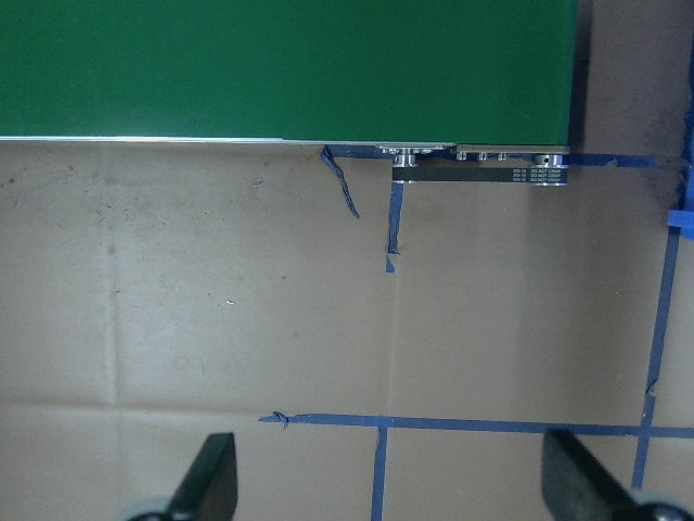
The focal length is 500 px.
How far from the camera would you say the point at [657, 105] is? In centimeters, please. Leave out the unit.
=> 41.4
Figure out whether the point at [202, 242] or the point at [182, 101] is nearer the camera.
=> point at [182, 101]
What's the z-distance of the point at [31, 382] from the camera? In centimeters, please. Leave out the unit.
=> 46.1
Along the viewing direction, how far away is the point at [304, 145]? In centimeters, please. Leave out the unit.
=> 42.3
Could you estimate how far the point at [337, 288] is from the camera? In centimeters, please. Leave out the unit.
=> 44.3
What's the depth of the point at [478, 266] in this frame? In centimeters, please. Leave out the unit.
=> 43.8
The point at [304, 145] from the point at [478, 266], distance? In centimeters, please. Leave out the unit.
=> 18.2
